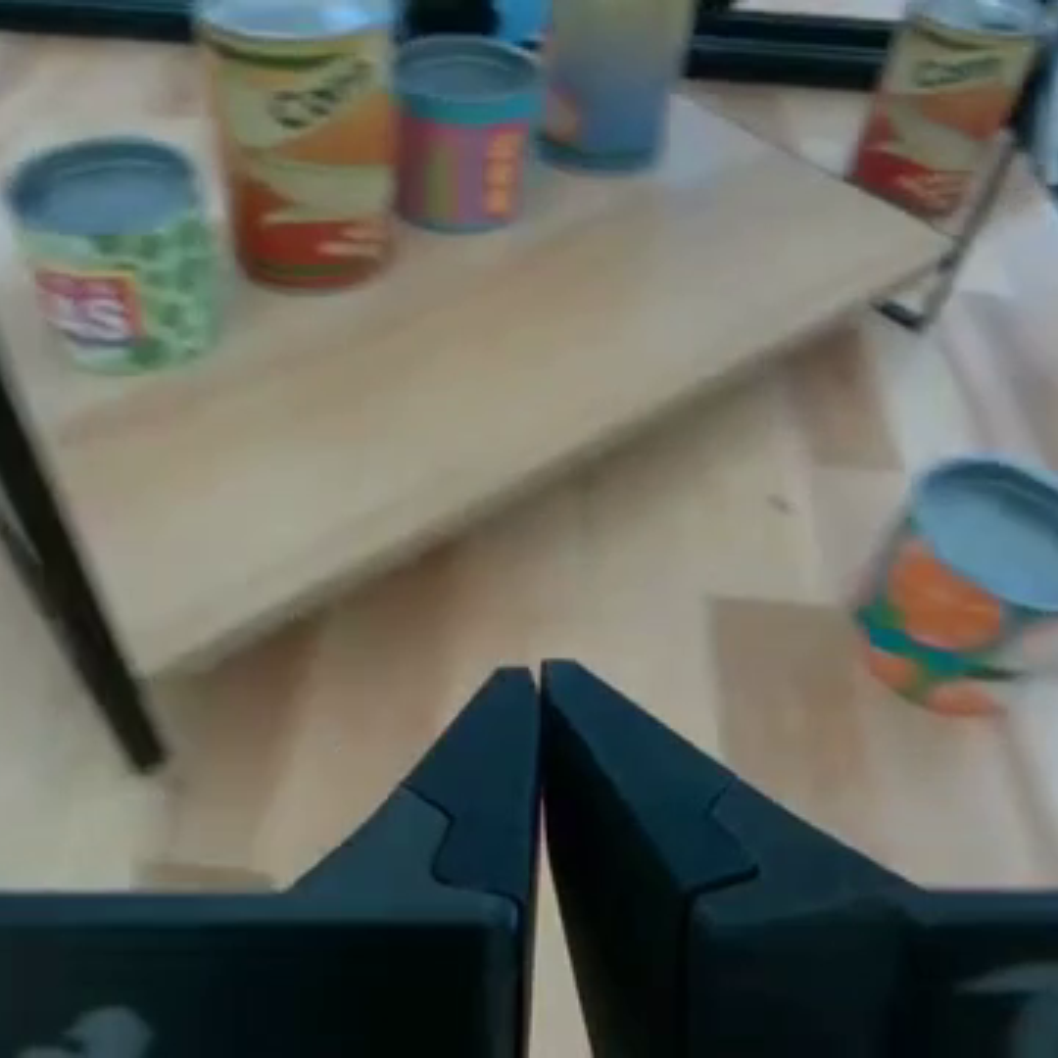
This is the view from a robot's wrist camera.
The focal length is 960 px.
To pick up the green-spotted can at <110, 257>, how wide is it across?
6.1 cm

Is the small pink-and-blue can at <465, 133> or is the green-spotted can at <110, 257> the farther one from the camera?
The small pink-and-blue can

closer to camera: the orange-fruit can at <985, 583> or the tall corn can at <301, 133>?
The orange-fruit can

